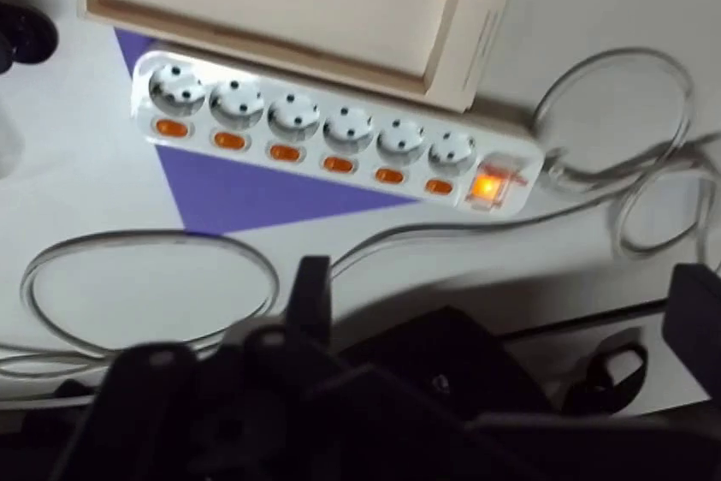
What's the real length of the long white power strip located at <220, 108>, longest dimension?
a: 1347 millimeters b: 312 millimeters c: 509 millimeters d: 828 millimeters
b
Compute the norm of the vector from the long white power strip located at <220, 108> to the orange button located at <391, 176>.
a: 140 millimeters b: 212 millimeters c: 319 millimeters
a
What's the camera's distance to the orange button located at <391, 176>?
a: 233 millimeters b: 1061 millimeters c: 497 millimeters
c
